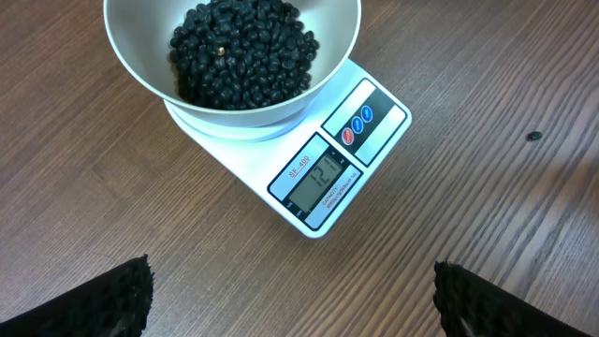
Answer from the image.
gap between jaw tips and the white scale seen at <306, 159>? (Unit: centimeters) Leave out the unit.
17.2

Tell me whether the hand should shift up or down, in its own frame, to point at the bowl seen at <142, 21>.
up

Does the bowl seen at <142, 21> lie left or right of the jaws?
left

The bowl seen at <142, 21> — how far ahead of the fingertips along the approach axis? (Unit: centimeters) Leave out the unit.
17.7

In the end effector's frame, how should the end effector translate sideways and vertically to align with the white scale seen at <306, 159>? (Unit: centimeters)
right: 0.6; down: 3.6

